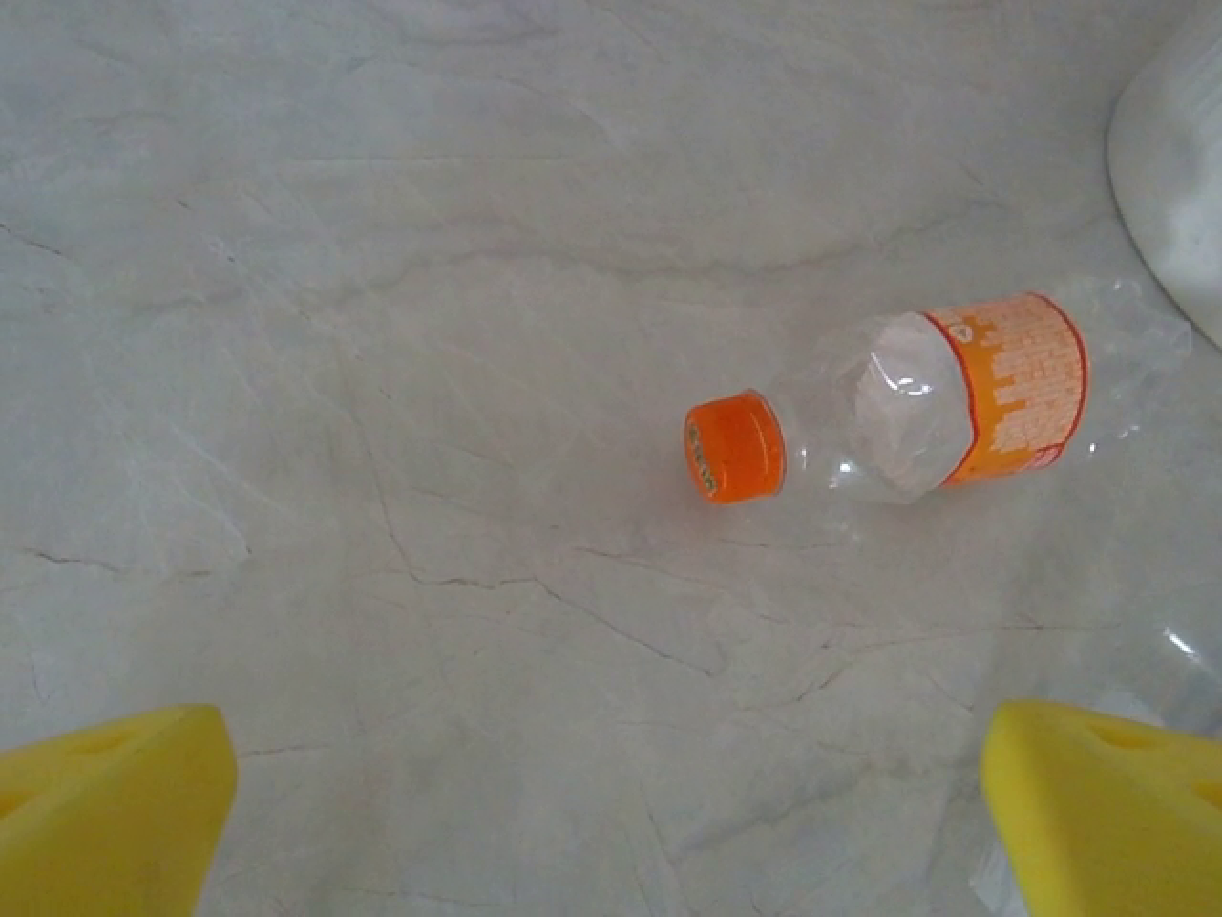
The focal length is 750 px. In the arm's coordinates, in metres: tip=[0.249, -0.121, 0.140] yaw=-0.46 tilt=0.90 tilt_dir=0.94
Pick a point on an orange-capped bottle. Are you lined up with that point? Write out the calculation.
Orange-capped bottle: at (917, 405)
Going straight down, the gripper lands at: (511, 776)
Gap right in the picture: about 0.103 m
Gap up in the picture: about 0.094 m
Picture right, in the arm's axes = (cos(yaw), sin(yaw)) = (cos(-0.46), sin(-0.46)) = (0.896, -0.444)
Picture up, in the arm's axes = (-sin(yaw), cos(yaw)) = (0.444, 0.896)
Move = gap right * picture right + gap up * picture up = 0.103 * (0.896, -0.444) + 0.094 * (0.444, 0.896) = (0.134, 0.038) m
New position = tip + move = (0.249, -0.121) + (0.134, 0.038) = (0.383, -0.083) m
Distance to move = sqrt(0.134^2 + 0.038^2) = 0.139 m
Lined up (within 0.02 m)? 0.139 >= 0.02, so no
